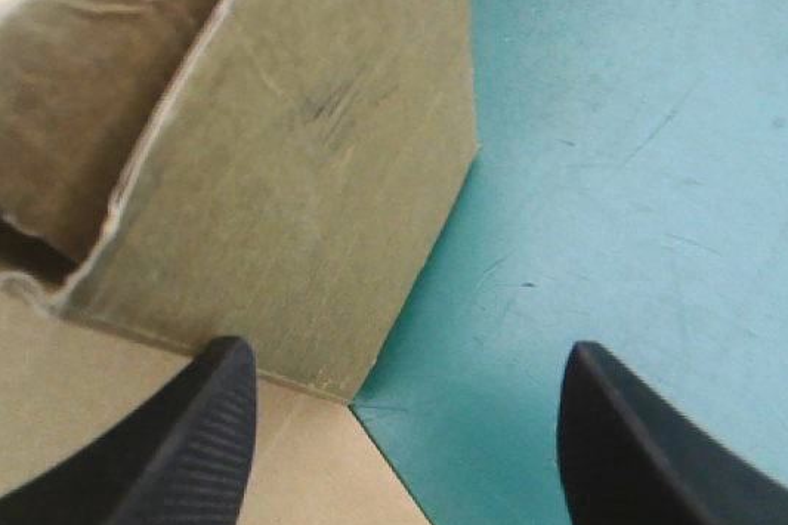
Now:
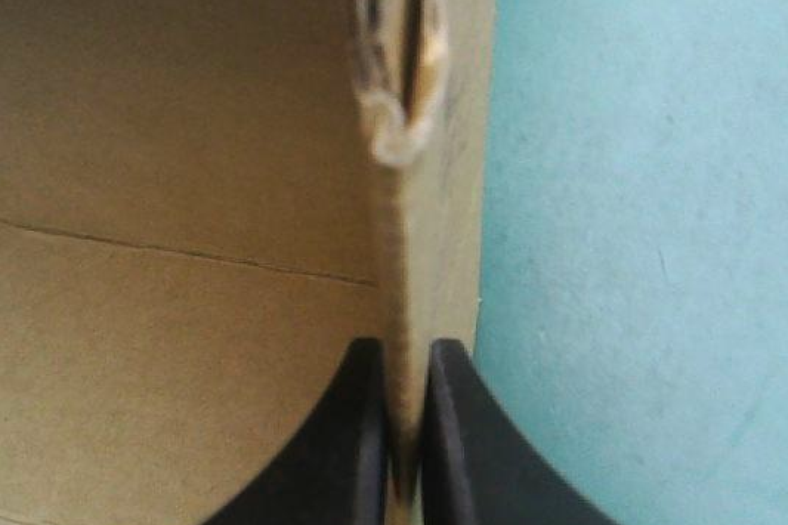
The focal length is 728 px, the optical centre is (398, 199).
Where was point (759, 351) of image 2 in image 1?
[692, 54]
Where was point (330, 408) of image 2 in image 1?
on the gripper
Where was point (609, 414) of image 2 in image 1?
[555, 94]
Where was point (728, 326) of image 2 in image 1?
[670, 33]
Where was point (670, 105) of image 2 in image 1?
out of view
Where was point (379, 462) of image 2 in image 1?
on the gripper
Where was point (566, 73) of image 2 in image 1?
out of view
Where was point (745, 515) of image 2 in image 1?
[651, 177]
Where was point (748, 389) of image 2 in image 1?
[676, 83]
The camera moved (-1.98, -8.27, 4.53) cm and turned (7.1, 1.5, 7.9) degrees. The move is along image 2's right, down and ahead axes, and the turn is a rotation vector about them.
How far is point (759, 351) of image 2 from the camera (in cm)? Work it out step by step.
In image 1: (692, 54)
Lens distortion: small
Without the rotation = (692, 54) rotated by (-7.1, -1.5, -7.9) degrees = (649, 110)
Parallax in y = 110 - 351 = -241 px
Pixels from centre = 110 - 199 = -89 px
Depth = (focal length * move down - pixels from centre * move ahead) / parallax = (728 * (-8.27) - (-89) * 4.53) / (-241) = (-6020.56 - (-403.17)) / (-241) = -5617.39 / (-241) = 23.3 cm
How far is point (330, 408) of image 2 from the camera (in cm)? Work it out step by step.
In image 1: it moves with the camera, so can't triangulate
Depth by eye ~ 9.4 cm
